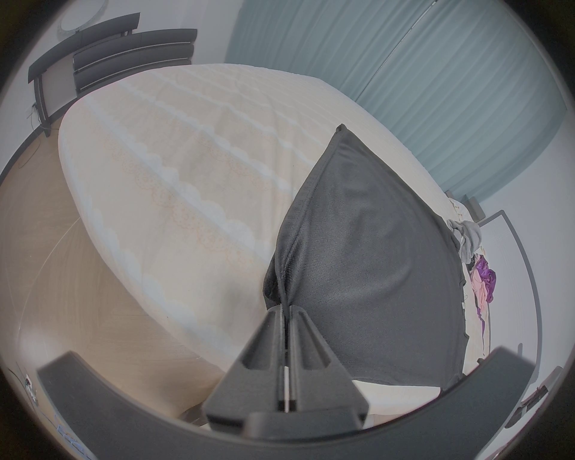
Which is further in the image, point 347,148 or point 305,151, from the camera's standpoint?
point 347,148

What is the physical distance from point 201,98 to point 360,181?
0.299 meters

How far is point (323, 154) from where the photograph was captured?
9.15 inches

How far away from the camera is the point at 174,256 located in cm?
9.8

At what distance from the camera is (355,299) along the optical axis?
13.4cm

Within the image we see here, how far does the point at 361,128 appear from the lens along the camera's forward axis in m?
0.457

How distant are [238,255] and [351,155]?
0.272 m

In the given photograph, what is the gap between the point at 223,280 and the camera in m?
0.106

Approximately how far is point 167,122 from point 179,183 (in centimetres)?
11.0

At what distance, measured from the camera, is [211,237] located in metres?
0.115

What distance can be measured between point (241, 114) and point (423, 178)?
0.931 meters

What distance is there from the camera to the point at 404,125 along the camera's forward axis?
40.47 inches

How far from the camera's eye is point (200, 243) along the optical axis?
10.9cm

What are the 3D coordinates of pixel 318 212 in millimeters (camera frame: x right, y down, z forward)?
(34, -19, 165)

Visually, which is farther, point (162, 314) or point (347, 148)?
point (347, 148)

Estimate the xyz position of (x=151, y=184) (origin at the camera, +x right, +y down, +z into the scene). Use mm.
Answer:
(-120, -41, 108)

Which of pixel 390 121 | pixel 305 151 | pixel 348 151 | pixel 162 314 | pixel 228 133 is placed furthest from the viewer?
pixel 390 121

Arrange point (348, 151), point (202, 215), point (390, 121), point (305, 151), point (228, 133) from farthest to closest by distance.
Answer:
point (390, 121)
point (348, 151)
point (305, 151)
point (228, 133)
point (202, 215)

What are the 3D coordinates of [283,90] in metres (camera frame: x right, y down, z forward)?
(-0.010, -0.392, 0.345)

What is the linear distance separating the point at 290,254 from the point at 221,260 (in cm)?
5.5

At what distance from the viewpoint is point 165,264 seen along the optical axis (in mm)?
93

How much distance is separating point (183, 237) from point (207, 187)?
2.04 inches

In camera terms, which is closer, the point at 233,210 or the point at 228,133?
the point at 233,210
